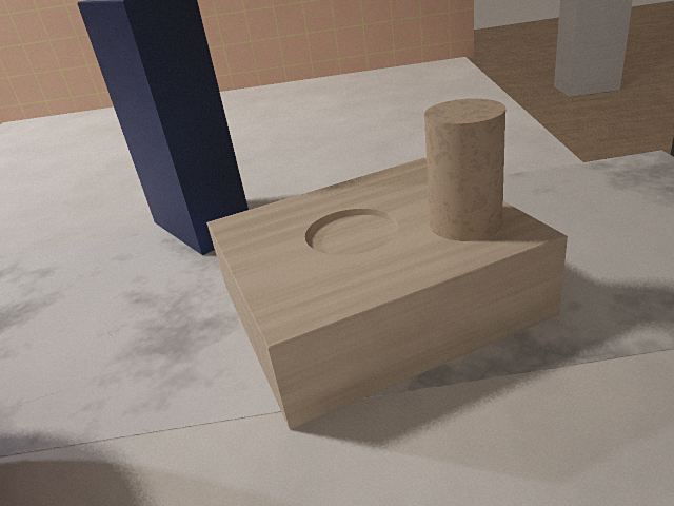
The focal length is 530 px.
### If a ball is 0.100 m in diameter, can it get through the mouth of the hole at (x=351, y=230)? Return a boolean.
false

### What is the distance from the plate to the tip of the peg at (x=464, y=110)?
0.057 m

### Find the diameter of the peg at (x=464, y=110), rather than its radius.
0.035 m

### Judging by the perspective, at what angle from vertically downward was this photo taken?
59°

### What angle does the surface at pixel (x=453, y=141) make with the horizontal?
90°

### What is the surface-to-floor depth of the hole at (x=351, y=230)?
0.004 m

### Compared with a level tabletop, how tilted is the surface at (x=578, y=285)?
0°

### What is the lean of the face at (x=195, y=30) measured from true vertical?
0°

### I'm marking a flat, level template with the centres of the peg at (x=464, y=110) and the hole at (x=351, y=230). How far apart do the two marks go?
0.058 m

